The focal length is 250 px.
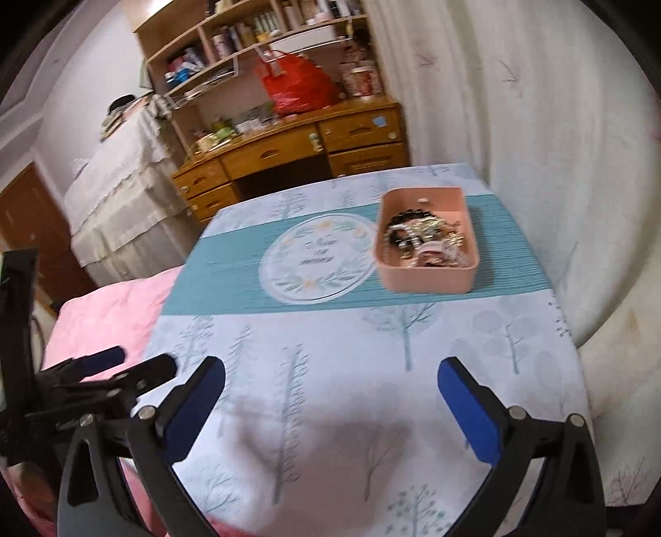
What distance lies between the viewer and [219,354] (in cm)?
32.9

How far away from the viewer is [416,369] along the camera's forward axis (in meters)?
0.247

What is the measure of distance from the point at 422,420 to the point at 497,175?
0.425m

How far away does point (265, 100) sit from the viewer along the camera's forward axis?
1.241 meters

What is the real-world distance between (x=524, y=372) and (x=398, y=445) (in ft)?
0.505

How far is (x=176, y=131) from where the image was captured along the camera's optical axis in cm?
112.3

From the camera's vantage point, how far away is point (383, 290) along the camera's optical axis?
326 mm

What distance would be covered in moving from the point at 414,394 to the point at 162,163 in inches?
64.60

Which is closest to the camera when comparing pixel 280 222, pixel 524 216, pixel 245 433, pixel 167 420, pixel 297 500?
pixel 167 420

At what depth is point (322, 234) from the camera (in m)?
0.441

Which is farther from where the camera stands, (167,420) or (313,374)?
(313,374)

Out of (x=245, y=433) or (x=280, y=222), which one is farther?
(x=280, y=222)

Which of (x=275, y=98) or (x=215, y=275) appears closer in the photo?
(x=215, y=275)

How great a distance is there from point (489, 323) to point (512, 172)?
0.253m

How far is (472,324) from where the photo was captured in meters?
0.258

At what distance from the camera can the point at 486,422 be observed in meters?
0.064

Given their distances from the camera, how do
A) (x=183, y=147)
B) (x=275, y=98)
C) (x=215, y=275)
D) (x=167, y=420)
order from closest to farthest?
(x=167, y=420) → (x=215, y=275) → (x=275, y=98) → (x=183, y=147)

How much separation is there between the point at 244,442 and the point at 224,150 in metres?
1.200

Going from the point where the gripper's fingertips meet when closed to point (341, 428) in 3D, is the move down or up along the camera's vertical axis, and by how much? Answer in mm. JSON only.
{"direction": "down", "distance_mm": 109}

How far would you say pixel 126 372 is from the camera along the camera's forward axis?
0.366 feet

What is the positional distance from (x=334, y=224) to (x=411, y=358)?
28.2cm

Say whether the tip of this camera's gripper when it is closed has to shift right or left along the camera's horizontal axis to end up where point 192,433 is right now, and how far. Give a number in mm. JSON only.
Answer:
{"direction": "left", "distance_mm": 54}

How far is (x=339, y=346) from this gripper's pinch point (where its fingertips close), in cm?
16.5

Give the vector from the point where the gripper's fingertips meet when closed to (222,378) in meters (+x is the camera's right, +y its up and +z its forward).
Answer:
(-0.053, -0.008, -0.023)

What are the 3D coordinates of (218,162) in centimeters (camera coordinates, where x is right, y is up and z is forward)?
(-56.0, 60.2, 105.7)

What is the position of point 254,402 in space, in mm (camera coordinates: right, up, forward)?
(-92, -141, 269)

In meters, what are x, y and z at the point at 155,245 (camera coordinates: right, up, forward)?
(-1.126, 0.246, 1.326)
